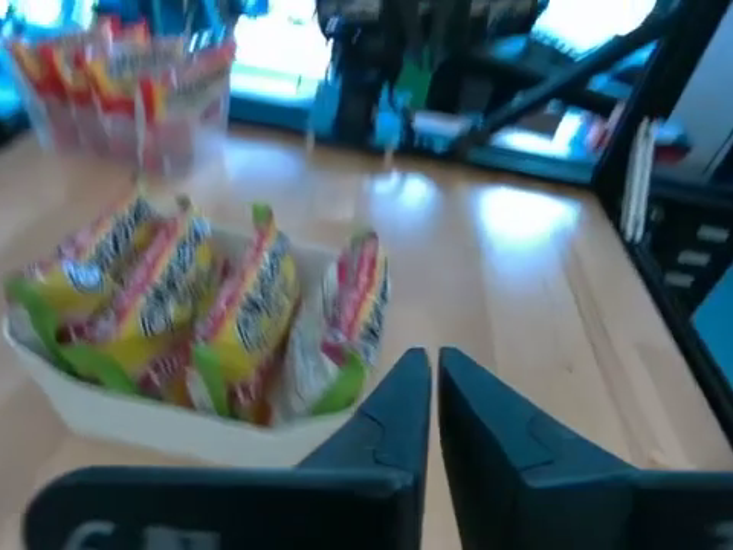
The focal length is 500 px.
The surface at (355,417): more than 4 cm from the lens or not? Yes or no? Yes
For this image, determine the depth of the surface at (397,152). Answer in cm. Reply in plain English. From the viewpoint of this photo, the surface at (397,152) is 69.0 cm away.
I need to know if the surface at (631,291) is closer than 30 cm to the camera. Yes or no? No
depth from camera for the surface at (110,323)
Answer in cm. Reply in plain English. Seen from the camera, the surface at (110,323) lies at a depth of 25.1 cm.
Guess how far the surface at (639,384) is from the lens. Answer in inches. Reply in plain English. The estimated depth of the surface at (639,384) from the camera is 16.4 in.
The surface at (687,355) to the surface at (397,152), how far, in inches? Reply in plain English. A straight line from the surface at (687,355) to the surface at (397,152) would be 16.9 in long.
